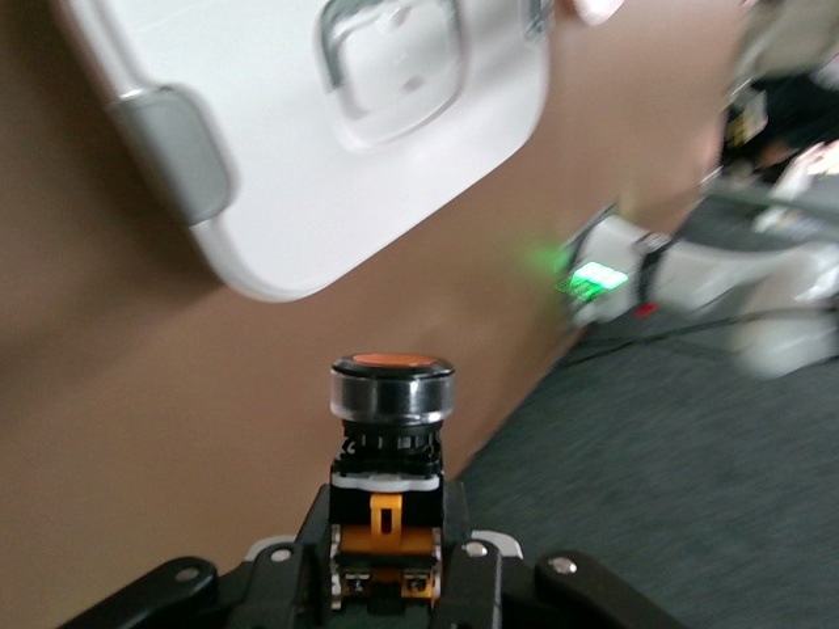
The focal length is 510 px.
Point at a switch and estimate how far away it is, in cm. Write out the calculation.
Location: (392, 380)
Endpoints: (331, 480), (442, 484)
Size in pixels = sqrt((442 - 331)^2 + (484 - 480)^2) = 111 px
Real size: about 2.9 cm
Depth = focal length * real size / size in pixels = 510 * 2.9 / 111 = 13.3 cm
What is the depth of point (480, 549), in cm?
11.7
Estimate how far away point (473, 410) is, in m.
0.899
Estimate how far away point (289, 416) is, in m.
0.581
